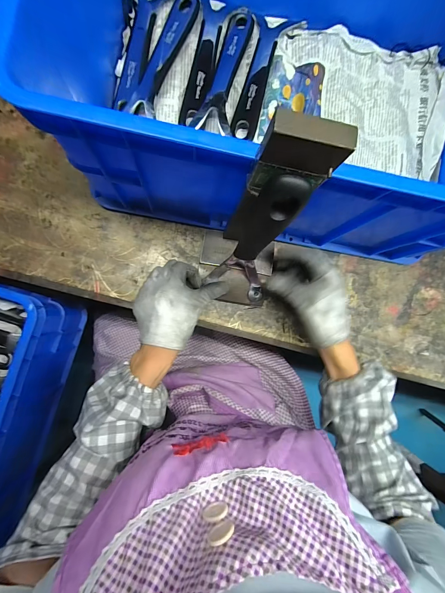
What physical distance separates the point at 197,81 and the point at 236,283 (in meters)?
0.268

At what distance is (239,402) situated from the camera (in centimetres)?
44.6

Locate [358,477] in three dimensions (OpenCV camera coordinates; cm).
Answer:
(17.1, 22.7, 35.6)

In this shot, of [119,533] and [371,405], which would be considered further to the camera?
[371,405]

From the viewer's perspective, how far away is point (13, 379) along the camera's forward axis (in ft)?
1.302

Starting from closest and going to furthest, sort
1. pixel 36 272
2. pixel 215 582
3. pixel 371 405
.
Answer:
pixel 215 582 < pixel 371 405 < pixel 36 272

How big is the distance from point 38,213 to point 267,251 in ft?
1.048

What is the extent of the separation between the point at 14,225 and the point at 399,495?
596 mm

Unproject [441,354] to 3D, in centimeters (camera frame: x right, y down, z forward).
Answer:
(34.2, 9.1, 44.1)

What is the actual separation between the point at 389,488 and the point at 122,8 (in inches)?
27.20

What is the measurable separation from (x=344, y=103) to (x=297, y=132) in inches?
12.96

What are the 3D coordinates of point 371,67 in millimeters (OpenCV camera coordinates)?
(217, -334, 412)

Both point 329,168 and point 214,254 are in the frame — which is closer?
point 329,168

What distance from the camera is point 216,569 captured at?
0.560 feet

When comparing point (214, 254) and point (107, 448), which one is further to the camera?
point (214, 254)

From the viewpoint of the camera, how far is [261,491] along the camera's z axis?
22.0 centimetres

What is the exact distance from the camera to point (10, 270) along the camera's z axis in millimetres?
380

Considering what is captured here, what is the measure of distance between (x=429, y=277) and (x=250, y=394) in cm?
34.2

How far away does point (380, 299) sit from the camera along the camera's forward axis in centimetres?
43.7

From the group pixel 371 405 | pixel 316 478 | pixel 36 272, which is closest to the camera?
pixel 316 478

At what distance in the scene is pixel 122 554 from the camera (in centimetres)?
19.5

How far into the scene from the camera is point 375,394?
0.346 meters

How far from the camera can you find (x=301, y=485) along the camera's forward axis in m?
0.235
